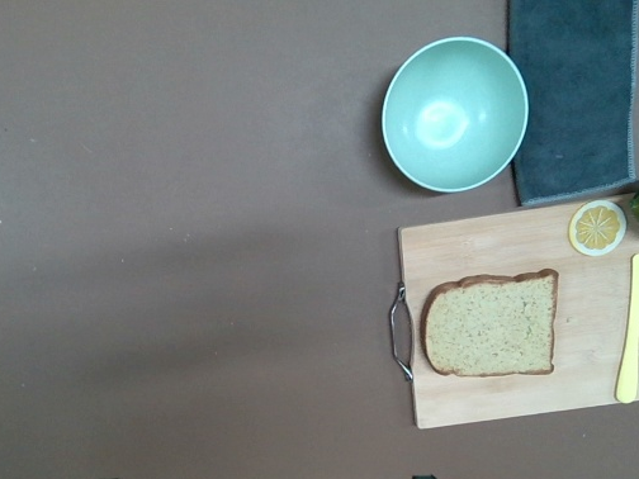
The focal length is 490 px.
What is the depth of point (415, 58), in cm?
43.8
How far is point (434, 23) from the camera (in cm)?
46.6
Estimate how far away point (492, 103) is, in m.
0.462
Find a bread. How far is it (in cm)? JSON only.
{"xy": [488, 323], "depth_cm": 53.6}
